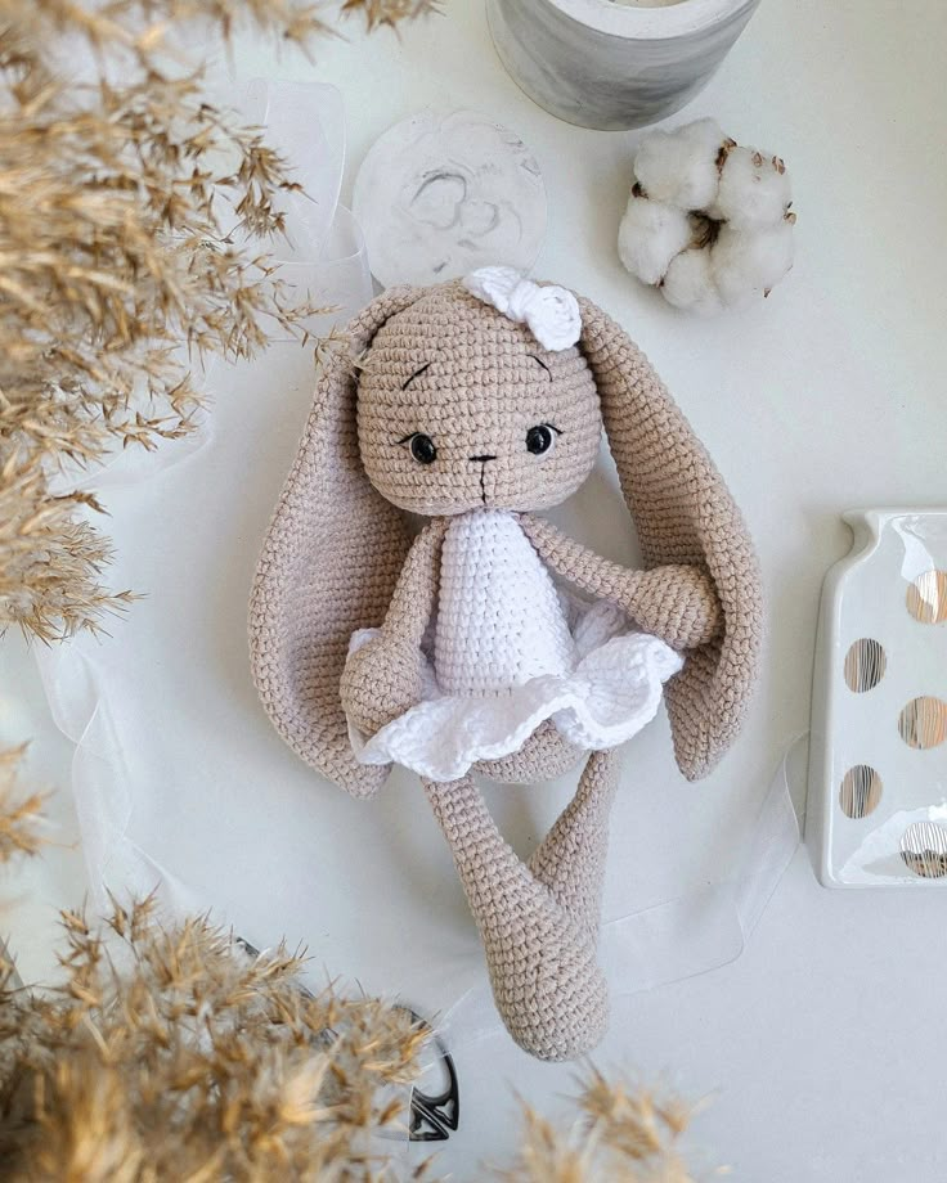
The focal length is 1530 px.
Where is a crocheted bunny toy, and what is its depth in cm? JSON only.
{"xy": [502, 602], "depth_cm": 47.4}
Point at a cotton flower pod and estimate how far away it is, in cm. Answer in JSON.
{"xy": [708, 220], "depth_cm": 50.3}
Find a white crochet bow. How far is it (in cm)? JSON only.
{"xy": [529, 305], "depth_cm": 45.5}
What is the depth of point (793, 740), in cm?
53.7
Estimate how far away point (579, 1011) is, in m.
0.475
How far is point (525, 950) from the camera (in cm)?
47.6
